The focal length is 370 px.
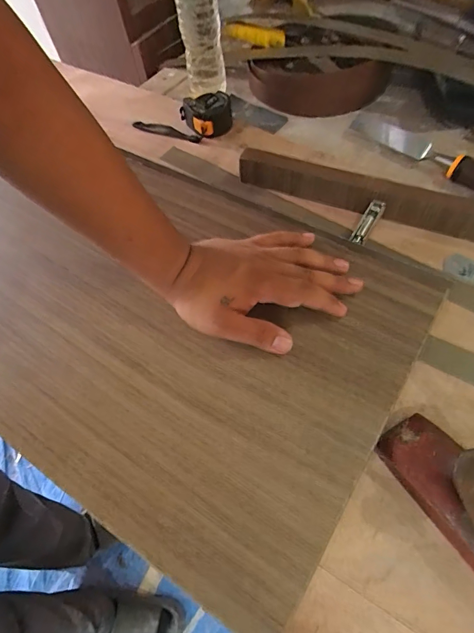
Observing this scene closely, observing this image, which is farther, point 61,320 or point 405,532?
point 61,320

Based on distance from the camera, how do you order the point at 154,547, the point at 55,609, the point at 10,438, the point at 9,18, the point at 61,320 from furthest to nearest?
1. the point at 55,609
2. the point at 61,320
3. the point at 10,438
4. the point at 154,547
5. the point at 9,18

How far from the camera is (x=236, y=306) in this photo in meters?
0.31

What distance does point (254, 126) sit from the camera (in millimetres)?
534

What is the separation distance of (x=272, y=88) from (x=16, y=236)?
1.349ft

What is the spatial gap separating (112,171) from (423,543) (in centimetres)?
35.7

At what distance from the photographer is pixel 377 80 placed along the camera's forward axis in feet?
1.63

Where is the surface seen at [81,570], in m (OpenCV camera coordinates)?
(-0.390, 0.635, 0.915)

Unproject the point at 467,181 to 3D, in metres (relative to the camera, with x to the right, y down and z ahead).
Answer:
(0.270, -0.158, 0.446)

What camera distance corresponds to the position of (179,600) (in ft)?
2.85

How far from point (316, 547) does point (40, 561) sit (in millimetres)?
763

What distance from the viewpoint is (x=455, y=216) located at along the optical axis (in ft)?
1.27

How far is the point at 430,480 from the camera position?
26.5 centimetres

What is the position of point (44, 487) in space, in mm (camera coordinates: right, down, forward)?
(-534, 474, 1023)

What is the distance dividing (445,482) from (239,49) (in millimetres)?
665

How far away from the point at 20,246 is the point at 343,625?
1.490 feet

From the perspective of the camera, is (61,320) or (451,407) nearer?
(451,407)

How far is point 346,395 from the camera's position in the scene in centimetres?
30.6

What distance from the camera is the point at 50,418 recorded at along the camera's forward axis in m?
0.32

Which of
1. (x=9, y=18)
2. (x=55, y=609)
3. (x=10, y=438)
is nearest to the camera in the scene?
(x=9, y=18)

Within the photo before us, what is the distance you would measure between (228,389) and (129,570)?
2.749 ft

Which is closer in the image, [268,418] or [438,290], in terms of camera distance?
[268,418]

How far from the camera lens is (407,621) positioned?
0.821ft
